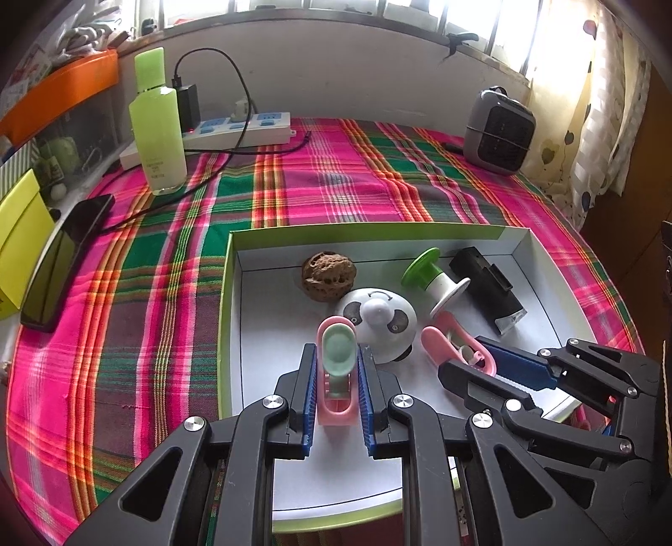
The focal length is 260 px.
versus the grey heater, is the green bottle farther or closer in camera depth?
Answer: closer
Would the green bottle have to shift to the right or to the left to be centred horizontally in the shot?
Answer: right
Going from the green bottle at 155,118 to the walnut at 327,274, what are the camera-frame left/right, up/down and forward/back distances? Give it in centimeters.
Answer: right 15.7, down 14.3, back 1.5
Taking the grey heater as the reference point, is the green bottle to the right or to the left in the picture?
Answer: left
